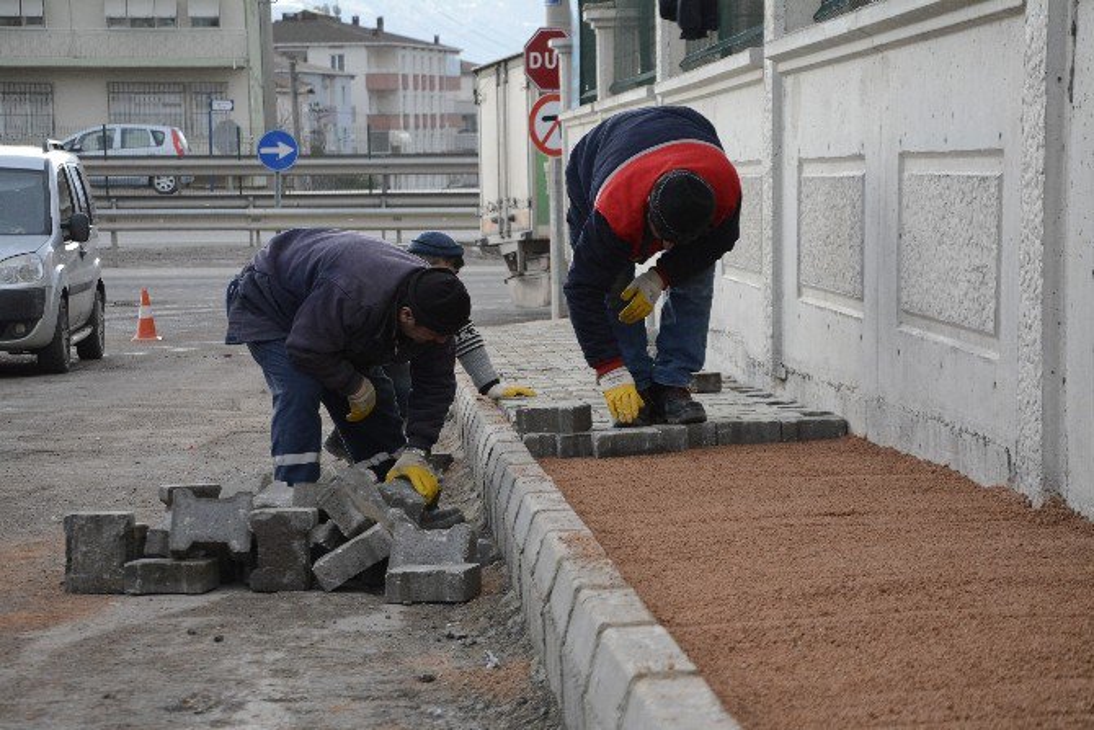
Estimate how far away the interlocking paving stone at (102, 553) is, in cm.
693.8
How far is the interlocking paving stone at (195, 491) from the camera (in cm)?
757.0
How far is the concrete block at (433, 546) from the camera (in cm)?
682.0
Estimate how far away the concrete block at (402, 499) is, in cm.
737.9
